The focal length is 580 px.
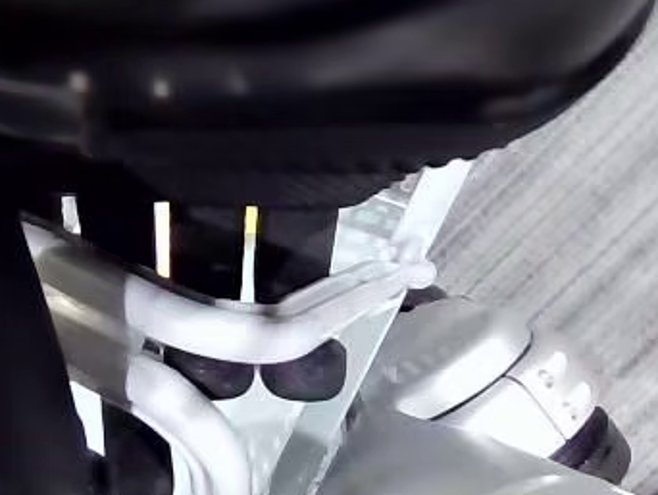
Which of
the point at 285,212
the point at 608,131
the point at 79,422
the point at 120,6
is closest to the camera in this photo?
the point at 120,6

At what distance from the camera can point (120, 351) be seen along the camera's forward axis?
8.8cm

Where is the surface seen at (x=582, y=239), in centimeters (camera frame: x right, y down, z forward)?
(28.1, -0.6, 72.3)

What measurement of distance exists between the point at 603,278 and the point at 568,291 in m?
0.037

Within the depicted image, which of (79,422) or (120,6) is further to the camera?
(79,422)

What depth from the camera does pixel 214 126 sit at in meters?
0.053

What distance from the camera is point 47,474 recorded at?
0.195 ft

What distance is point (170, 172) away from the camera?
6.0cm

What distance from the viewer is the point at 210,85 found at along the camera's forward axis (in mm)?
51

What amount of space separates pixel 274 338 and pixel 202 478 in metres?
0.034

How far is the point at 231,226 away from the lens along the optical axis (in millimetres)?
100

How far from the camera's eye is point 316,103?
5.5 centimetres

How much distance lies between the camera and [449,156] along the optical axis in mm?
66

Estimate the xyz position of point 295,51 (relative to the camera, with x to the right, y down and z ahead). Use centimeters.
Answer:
(-0.3, -1.7, 5.1)

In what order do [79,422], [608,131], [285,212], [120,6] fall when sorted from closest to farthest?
1. [120,6]
2. [79,422]
3. [285,212]
4. [608,131]

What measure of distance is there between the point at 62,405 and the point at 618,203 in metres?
0.733

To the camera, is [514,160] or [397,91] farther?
[514,160]

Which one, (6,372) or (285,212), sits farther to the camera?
(285,212)

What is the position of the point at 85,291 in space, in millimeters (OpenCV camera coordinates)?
(-37, 7, 84)

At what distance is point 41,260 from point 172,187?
0.030 m

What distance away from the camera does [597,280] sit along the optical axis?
0.723 meters
